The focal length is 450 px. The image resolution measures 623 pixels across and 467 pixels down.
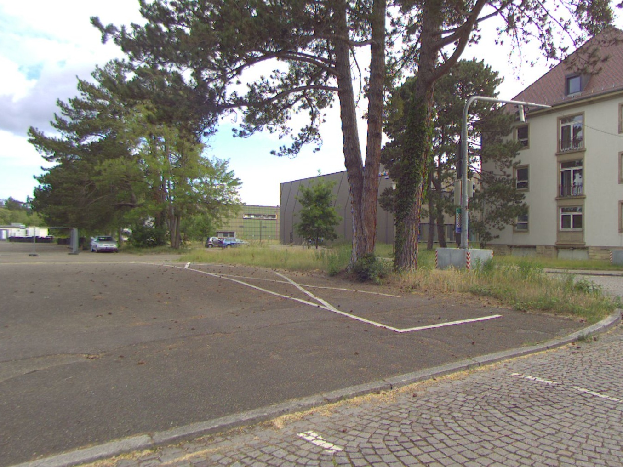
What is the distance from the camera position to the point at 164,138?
1810 inches

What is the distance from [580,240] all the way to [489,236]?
7967mm

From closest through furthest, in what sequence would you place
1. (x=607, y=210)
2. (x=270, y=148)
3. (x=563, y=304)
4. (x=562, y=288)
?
(x=563, y=304)
(x=562, y=288)
(x=270, y=148)
(x=607, y=210)

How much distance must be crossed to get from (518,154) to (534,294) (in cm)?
3418

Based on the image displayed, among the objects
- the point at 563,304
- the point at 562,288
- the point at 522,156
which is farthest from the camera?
the point at 522,156

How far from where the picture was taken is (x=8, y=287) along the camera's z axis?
31.6 feet

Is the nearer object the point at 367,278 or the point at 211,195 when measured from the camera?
the point at 367,278

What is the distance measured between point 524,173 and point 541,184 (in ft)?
5.69

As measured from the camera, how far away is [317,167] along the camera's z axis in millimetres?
45436

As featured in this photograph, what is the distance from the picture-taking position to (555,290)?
9314 millimetres

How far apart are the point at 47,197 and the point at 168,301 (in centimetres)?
3850

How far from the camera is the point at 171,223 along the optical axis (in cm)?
4166

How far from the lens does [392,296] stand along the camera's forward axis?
999 cm

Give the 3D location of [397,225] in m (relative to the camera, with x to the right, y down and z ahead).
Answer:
(2.66, -0.23, 14.06)

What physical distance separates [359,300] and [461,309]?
198 centimetres

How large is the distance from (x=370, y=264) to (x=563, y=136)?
3285 cm

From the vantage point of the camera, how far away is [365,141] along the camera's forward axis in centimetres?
1373

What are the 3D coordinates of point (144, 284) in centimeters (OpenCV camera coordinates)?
(-388, 115, 1058)

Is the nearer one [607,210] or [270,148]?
[270,148]

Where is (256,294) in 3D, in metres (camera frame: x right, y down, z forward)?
(-1.18, 1.27, 9.77)

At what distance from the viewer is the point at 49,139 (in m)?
41.2

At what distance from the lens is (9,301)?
8.08 m

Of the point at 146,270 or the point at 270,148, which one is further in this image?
the point at 270,148
